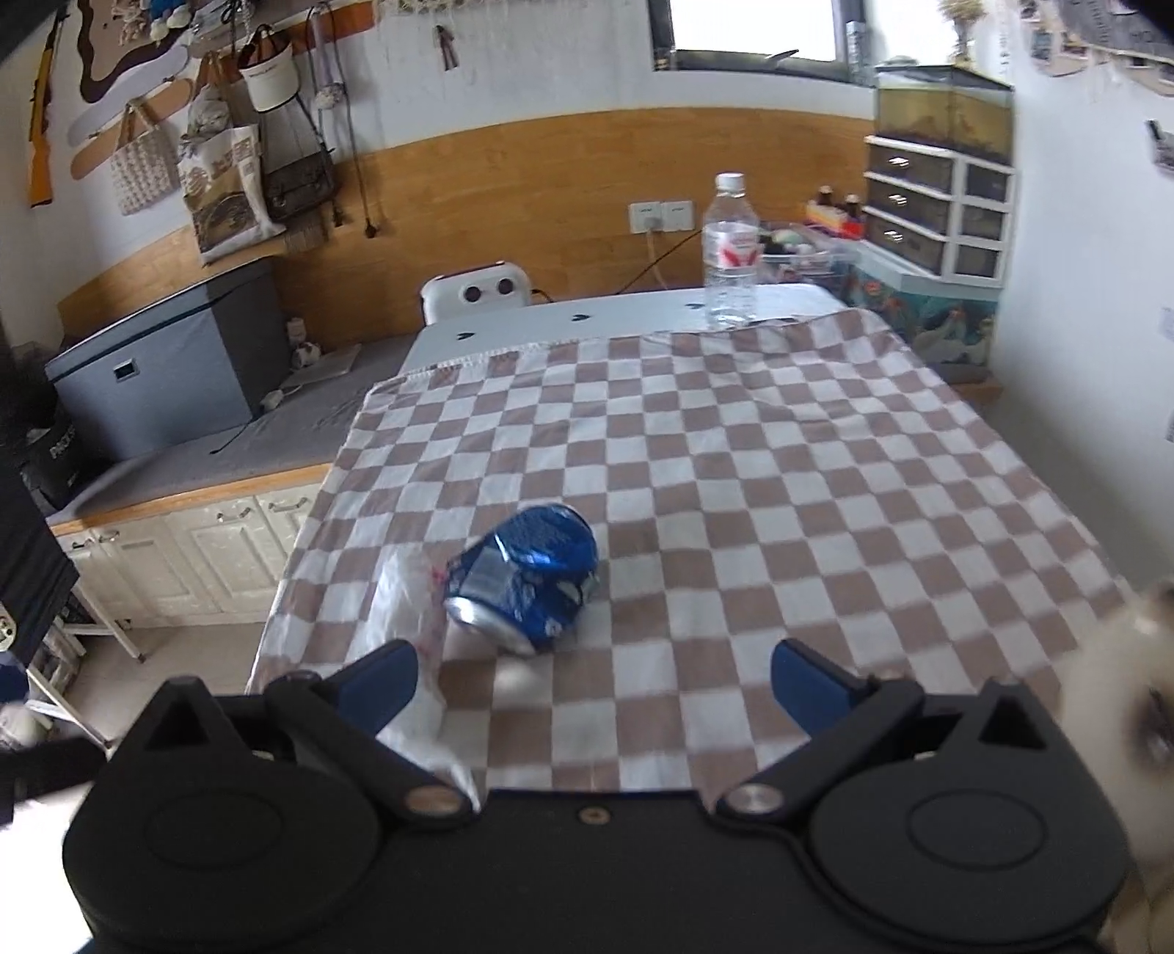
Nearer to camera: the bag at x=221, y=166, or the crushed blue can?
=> The crushed blue can
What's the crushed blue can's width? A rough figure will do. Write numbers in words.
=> Ten centimetres
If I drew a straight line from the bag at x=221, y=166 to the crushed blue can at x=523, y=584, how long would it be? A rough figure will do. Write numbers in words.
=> One hundred forty-four centimetres
